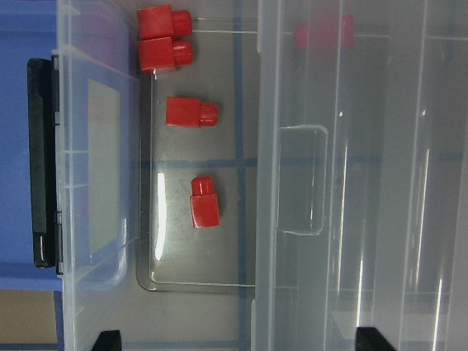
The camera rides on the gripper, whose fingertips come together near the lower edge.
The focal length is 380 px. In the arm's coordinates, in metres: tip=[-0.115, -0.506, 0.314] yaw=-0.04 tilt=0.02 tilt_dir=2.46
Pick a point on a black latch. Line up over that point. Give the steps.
Black latch: pixel (43, 70)
Where the gripper would land: (222, 220)
Error right in the image ≈ -0.145 m
Error up in the image ≈ 0.149 m
Image right, in the arm's axes = (cos(yaw), sin(yaw)) = (cos(-0.04), sin(-0.04)) = (0.999, -0.040)
Image up, in the arm's axes = (-sin(yaw), cos(yaw)) = (0.040, 0.999)
Move = error right * image right + error up * image up = -0.145 * (0.999, -0.040) + 0.149 * (0.040, 0.999) = (-0.139, 0.155) m
Goal = tip + move = (-0.115, -0.506) + (-0.139, 0.155) = (-0.254, -0.351) m
Length of the move = sqrt((-0.139)^2 + 0.155^2) = 0.208 m
Lined up before the move (within 0.02 m)? 0.208 >= 0.02, so no
